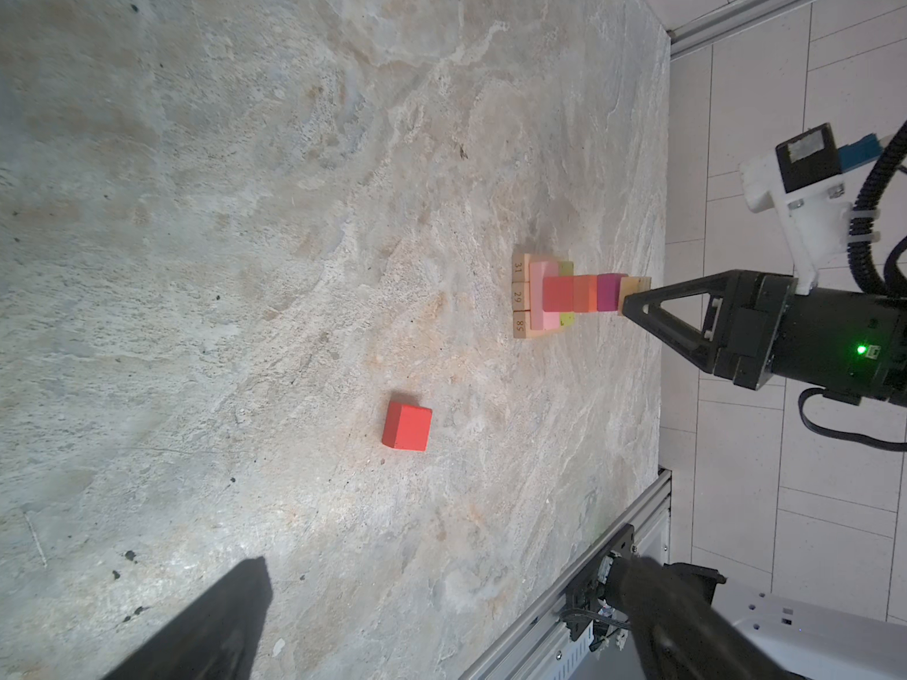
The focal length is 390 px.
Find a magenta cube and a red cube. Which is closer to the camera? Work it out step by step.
Magenta cube: pixel (611, 278), depth ≈ 36.0 cm
Red cube: pixel (406, 418), depth ≈ 27.5 cm
Compare the depths: 27.5 < 36.0
Answer: red cube
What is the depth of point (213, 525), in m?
0.204
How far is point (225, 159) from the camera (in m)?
0.198
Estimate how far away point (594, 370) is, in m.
0.516
